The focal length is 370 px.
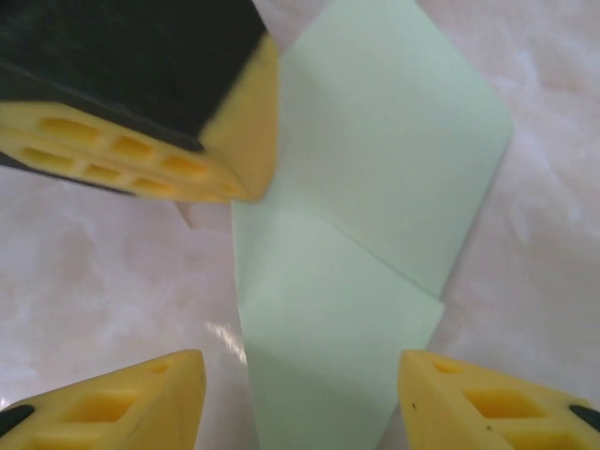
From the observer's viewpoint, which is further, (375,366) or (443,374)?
(375,366)

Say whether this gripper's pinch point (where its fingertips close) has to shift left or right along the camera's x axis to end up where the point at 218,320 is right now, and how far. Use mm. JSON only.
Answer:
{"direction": "left", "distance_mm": 30}

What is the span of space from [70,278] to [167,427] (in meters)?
0.090

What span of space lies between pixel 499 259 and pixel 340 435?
0.090 metres

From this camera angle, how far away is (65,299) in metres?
0.132

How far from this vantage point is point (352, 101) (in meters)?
0.174

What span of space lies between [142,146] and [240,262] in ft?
0.245

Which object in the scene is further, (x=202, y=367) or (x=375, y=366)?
(x=375, y=366)

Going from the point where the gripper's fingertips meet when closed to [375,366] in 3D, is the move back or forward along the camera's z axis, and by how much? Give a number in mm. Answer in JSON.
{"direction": "forward", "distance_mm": 34}

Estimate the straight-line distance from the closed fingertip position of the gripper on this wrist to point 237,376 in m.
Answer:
0.041

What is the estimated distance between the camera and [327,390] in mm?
124

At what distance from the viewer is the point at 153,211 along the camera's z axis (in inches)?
5.80

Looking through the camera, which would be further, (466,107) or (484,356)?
(466,107)

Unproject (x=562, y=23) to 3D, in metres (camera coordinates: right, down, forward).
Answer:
(0.146, -0.115, 0.204)

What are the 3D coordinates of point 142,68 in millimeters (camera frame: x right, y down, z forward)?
(-24, -25, 57)

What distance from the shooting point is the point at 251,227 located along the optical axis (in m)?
0.145

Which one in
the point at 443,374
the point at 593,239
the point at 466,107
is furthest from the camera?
the point at 466,107

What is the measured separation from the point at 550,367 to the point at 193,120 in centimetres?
14.4

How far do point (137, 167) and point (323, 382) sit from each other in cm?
9.1

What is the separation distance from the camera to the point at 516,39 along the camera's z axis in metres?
0.197

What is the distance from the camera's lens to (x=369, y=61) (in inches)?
7.28

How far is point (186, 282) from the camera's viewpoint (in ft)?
0.448

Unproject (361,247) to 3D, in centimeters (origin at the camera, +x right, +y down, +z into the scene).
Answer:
(2.4, 0.7, 14.5)

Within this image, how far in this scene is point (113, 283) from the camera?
13.5cm

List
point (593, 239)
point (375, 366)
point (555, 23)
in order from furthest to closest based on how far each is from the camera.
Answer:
point (555, 23)
point (593, 239)
point (375, 366)

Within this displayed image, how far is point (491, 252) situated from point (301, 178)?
0.271ft

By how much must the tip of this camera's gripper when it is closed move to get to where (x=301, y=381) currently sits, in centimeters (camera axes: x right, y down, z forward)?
(0.0, 1.6, 3.1)
